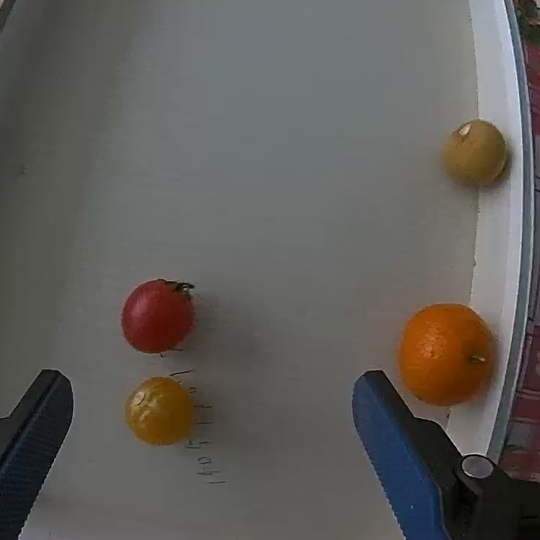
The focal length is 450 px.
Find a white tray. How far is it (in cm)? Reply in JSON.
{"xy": [225, 78], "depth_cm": 17.4}
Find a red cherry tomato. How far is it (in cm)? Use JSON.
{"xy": [157, 319], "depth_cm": 14.1}
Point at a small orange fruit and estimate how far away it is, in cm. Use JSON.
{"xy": [445, 358], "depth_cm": 13.4}
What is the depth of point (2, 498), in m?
0.067
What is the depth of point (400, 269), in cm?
16.7
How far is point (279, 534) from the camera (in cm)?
15.3
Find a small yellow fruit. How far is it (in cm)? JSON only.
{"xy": [473, 149], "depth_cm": 15.3}
